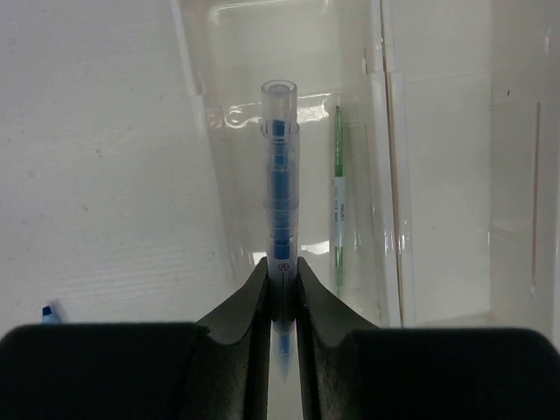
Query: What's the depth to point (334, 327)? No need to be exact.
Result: ~79 mm
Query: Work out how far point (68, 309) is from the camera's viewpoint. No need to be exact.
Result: ~249 mm
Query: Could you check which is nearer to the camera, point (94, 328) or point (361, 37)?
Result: point (94, 328)
